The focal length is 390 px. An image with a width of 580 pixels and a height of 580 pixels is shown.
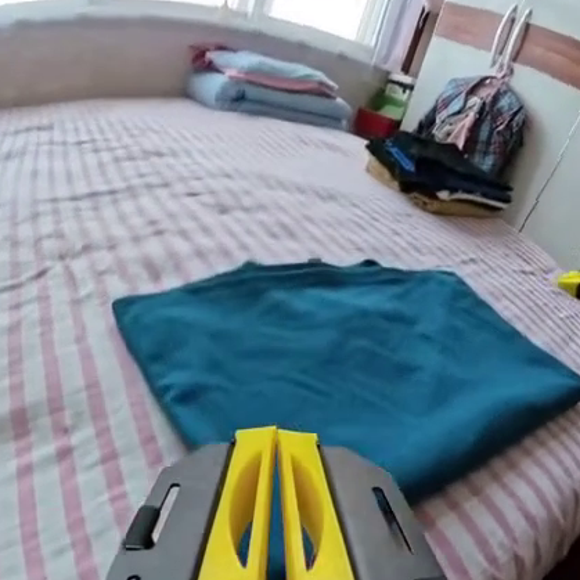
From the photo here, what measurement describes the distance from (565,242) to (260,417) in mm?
1969

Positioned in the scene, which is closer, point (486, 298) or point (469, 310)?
point (469, 310)

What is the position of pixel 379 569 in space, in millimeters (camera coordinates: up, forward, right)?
(-55, 64, 20)

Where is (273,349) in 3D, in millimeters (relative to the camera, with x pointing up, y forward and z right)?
(-65, 433, -19)

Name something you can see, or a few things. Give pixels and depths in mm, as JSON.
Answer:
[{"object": "blue long-sleeve shirt", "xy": [342, 367], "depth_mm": 435}]

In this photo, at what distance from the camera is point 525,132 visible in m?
1.822

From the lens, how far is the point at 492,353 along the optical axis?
1.793 ft

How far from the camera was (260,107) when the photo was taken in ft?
5.754

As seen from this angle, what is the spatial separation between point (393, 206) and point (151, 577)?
1086 mm

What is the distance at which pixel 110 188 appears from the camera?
77.2 centimetres

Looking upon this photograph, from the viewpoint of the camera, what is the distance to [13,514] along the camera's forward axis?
0.719ft

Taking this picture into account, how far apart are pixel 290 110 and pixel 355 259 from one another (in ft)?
4.491

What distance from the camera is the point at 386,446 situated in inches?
13.10

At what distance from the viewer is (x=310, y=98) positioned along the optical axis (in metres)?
1.846

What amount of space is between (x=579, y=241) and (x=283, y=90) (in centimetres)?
151.8

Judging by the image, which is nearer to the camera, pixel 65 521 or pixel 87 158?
pixel 65 521

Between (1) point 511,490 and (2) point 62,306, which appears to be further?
(2) point 62,306

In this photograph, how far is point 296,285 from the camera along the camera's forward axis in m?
0.546
